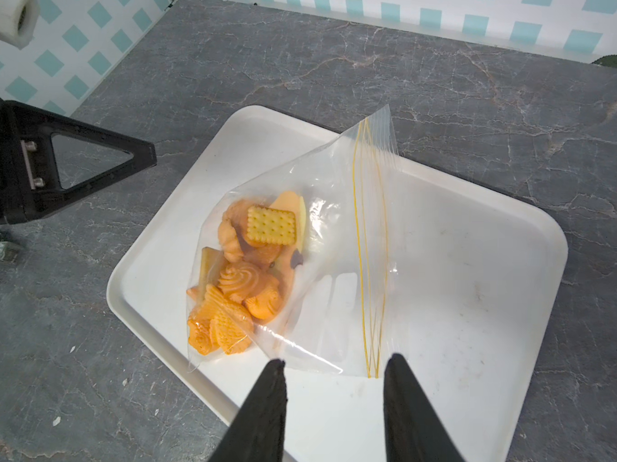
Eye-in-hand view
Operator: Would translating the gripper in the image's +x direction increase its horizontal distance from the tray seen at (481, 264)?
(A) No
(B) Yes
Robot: (A)
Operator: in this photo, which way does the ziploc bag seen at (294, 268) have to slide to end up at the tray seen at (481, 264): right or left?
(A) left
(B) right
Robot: (B)
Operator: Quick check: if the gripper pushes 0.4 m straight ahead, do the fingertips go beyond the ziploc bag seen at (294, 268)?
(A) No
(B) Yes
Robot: (B)
